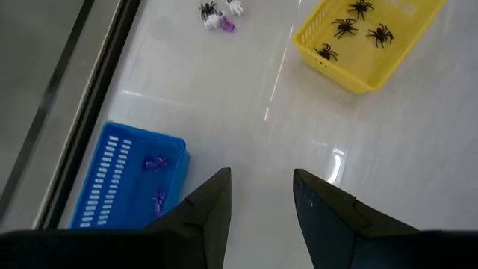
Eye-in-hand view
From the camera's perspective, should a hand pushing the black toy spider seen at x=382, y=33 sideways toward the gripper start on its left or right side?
Right
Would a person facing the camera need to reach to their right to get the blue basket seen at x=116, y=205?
Yes
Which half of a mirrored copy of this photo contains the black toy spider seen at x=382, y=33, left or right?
Left
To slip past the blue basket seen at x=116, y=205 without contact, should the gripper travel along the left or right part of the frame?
Right
